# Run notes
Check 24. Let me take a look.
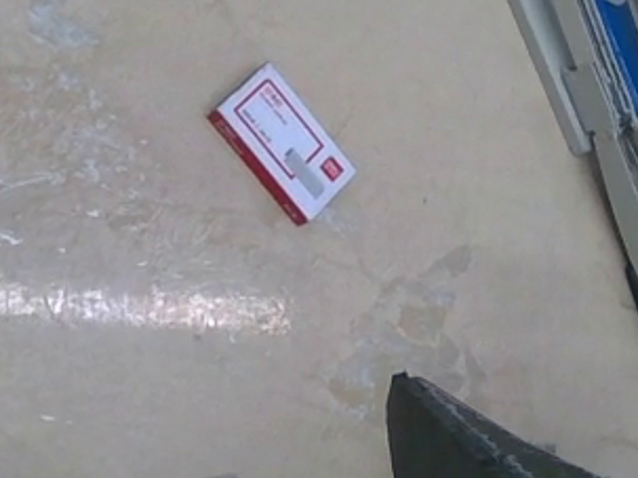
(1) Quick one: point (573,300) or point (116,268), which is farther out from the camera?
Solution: point (573,300)
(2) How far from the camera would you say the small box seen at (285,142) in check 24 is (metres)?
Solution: 0.39
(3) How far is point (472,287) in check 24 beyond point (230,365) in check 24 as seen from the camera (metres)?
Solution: 0.08
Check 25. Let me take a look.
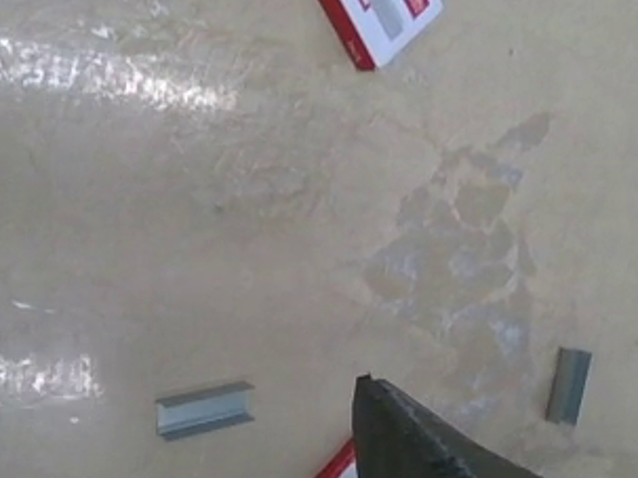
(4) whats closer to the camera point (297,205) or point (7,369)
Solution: point (7,369)
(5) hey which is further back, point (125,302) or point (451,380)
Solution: point (451,380)
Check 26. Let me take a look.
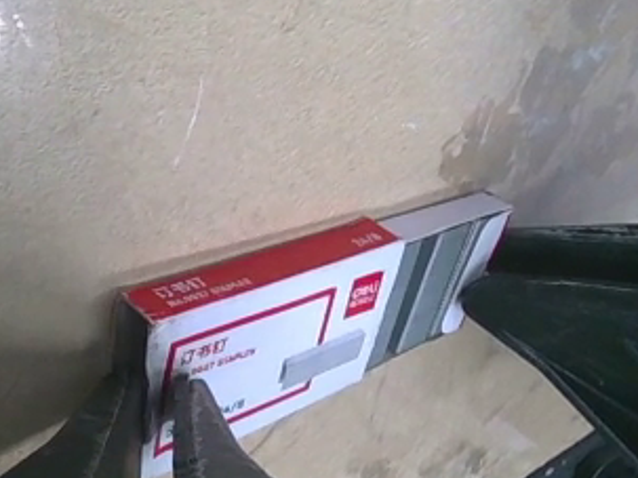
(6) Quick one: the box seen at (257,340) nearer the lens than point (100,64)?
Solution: no
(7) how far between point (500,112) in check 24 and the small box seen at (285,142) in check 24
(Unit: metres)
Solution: 0.15
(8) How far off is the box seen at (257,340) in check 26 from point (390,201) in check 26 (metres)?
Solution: 0.05
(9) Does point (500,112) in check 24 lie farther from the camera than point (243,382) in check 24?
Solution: yes
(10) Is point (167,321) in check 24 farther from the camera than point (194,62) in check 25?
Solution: yes
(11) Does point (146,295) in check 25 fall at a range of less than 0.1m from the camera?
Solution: no
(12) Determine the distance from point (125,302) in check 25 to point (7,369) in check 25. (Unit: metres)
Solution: 0.04
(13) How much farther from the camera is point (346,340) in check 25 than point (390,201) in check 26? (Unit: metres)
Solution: 0.13
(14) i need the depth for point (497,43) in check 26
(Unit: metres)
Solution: 0.19
